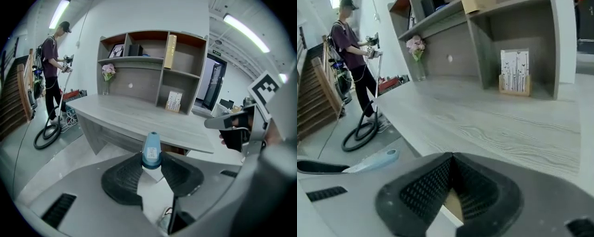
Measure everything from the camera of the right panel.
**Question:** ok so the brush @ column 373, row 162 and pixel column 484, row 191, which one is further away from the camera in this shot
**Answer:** the brush @ column 373, row 162

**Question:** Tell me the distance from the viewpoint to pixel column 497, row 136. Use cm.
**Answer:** about 24.6 centimetres

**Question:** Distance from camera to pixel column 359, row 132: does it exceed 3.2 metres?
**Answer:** no

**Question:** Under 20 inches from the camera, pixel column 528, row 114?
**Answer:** yes

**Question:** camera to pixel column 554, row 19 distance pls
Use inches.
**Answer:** about 5.8 inches

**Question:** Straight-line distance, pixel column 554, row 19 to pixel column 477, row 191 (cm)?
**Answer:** about 34.9 centimetres

